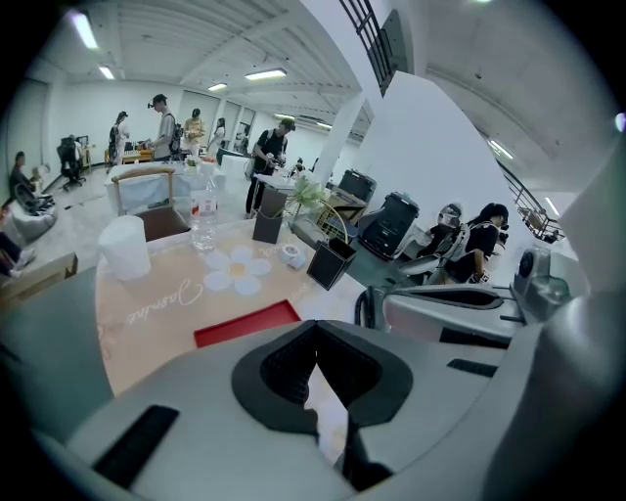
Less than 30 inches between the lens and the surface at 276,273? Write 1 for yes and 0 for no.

1

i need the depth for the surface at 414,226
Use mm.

The surface at 414,226 sits about 2404 millimeters away.

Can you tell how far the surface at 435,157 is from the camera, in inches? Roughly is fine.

Estimated at 79 inches.

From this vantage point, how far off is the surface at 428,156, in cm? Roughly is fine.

That's 205 centimeters.

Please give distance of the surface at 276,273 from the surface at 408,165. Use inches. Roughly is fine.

Looks like 123 inches.

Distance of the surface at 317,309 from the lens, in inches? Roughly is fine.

13 inches, roughly.

